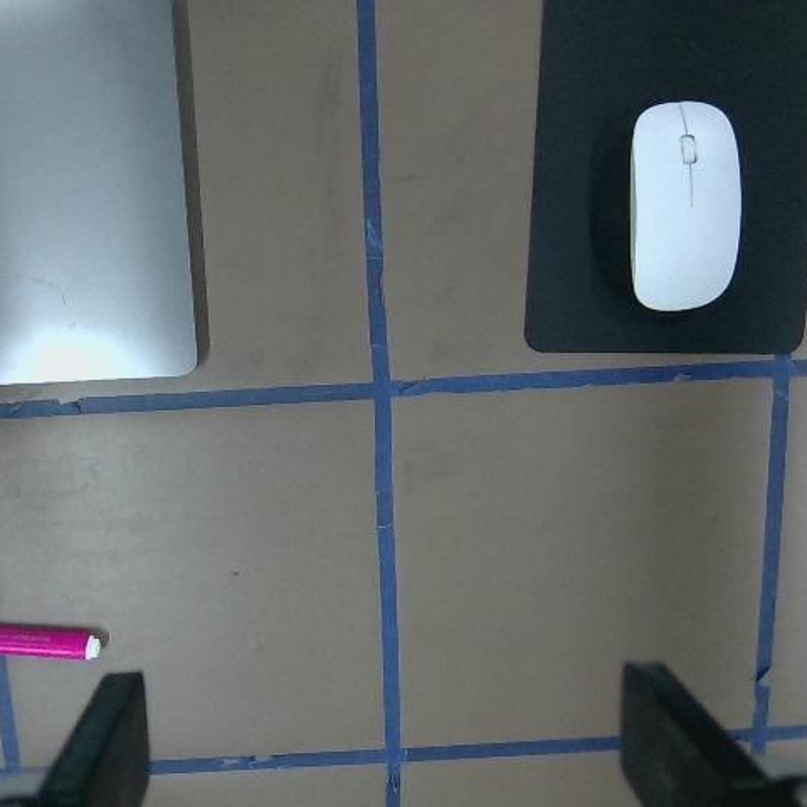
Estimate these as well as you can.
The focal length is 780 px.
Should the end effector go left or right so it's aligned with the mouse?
right
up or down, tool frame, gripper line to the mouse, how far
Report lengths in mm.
132 mm up
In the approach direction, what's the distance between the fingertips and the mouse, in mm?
about 277 mm
